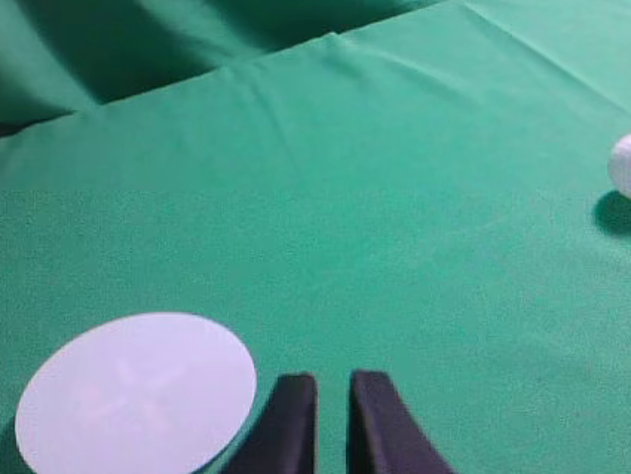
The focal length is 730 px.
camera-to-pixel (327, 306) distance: 15.9 in
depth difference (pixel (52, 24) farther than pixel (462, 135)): 5.7 in
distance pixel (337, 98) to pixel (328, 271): 8.8 in
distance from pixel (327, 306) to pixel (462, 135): 7.4 in
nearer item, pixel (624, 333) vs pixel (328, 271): pixel (624, 333)
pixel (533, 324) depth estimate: 14.3 in
